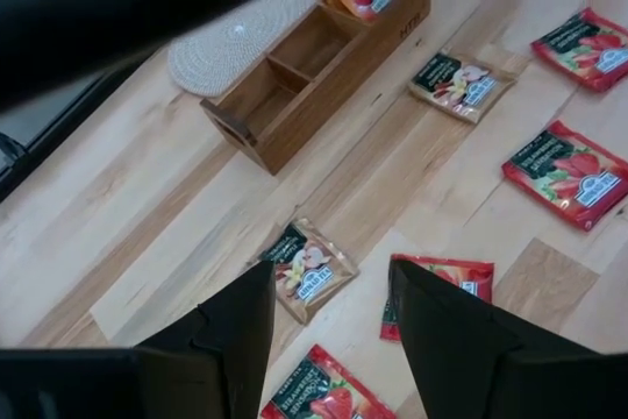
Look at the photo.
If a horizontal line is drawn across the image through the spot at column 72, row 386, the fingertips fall above it.
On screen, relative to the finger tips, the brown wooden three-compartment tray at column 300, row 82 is higher.
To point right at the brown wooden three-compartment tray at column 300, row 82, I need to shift 1 cm to the left and 5 cm up.
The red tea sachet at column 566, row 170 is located 27 cm from the end effector's fingertips.
